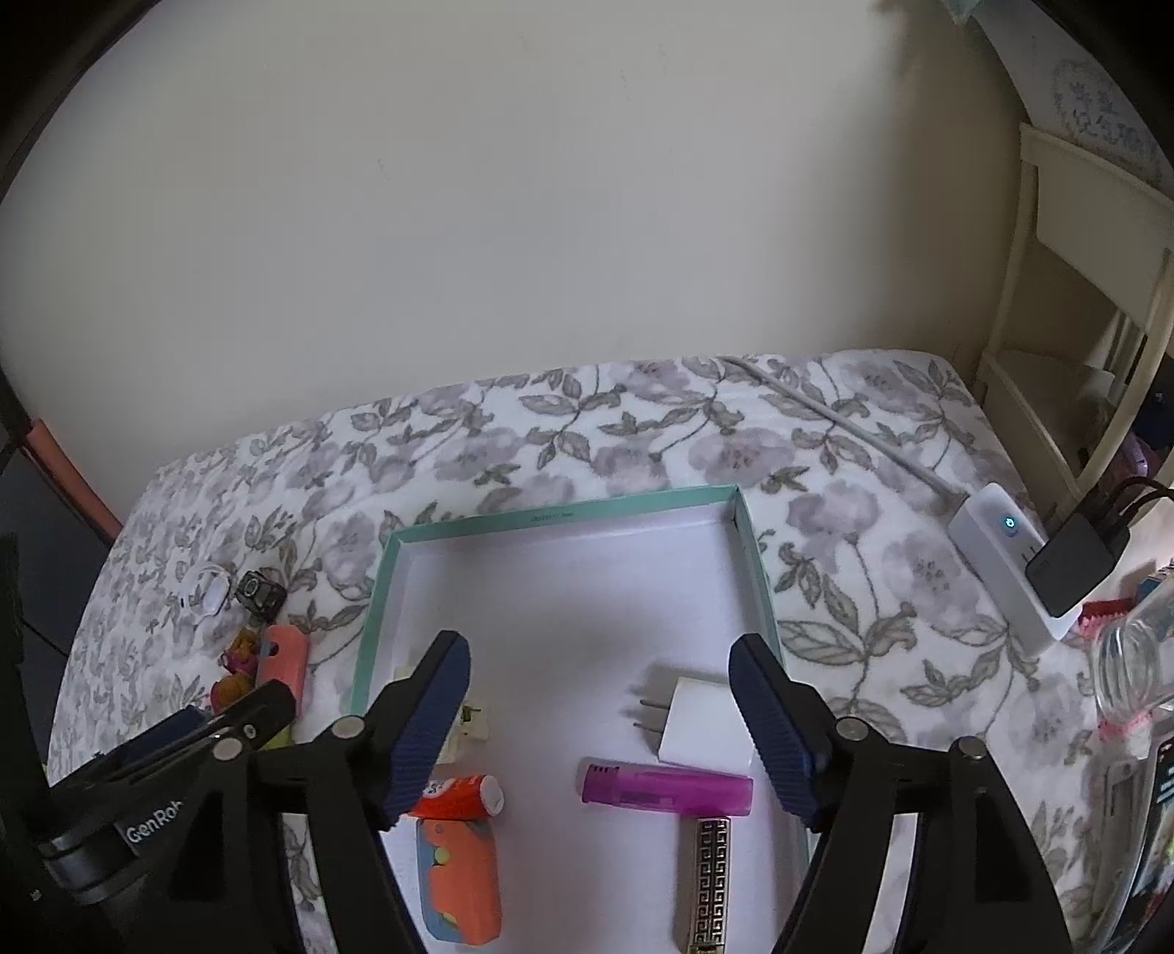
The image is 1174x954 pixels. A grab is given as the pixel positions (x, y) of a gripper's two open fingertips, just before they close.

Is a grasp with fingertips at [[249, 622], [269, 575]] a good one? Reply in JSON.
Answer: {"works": true}

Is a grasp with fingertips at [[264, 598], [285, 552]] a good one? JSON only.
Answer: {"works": false, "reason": "finger_hits_object"}

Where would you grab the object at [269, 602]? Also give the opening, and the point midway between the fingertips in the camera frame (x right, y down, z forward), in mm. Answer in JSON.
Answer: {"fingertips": [[246, 624], [271, 572]], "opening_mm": 53, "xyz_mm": [-291, 69, 306]}

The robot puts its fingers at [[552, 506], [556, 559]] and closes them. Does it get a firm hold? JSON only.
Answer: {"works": true}

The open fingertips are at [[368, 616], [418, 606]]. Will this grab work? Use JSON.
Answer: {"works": true}

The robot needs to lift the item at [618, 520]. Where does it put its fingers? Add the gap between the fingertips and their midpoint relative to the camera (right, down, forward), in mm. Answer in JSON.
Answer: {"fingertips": [[550, 501], [553, 565]], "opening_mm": 51, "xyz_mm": [-28, 9, 289]}

